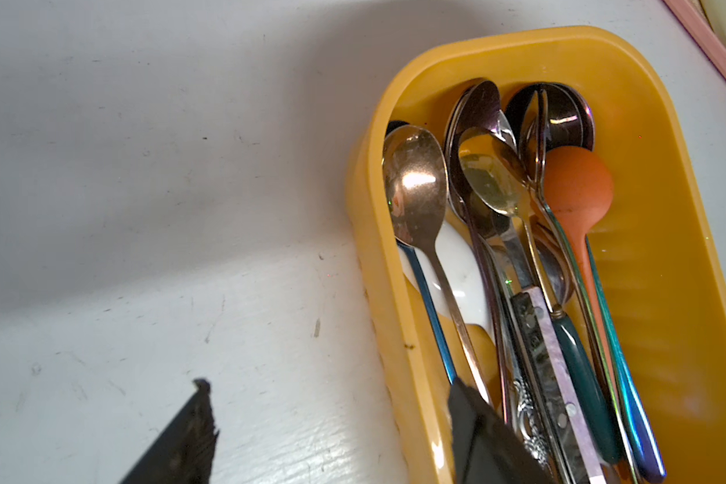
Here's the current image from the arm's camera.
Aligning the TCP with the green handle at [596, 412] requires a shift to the right.
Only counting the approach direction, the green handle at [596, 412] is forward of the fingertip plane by 6.8 cm.
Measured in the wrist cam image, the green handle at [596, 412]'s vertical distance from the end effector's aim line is 10.1 cm down.
